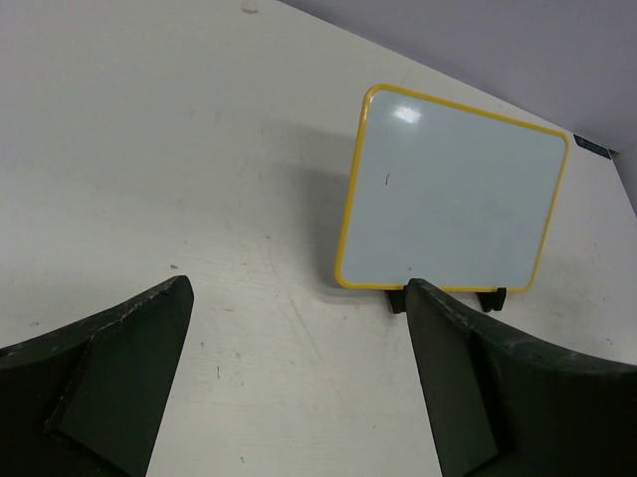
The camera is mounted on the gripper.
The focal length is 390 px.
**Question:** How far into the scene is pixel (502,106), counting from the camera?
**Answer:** The camera is separated from pixel (502,106) by 766 millimeters.

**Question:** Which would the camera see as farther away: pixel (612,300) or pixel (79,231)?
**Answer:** Given pixel (612,300) and pixel (79,231), the farther one from the lens is pixel (612,300).

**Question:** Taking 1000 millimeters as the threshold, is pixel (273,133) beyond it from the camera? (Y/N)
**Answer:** N.

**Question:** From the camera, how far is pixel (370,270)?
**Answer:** The range from the camera to pixel (370,270) is 423 millimeters.

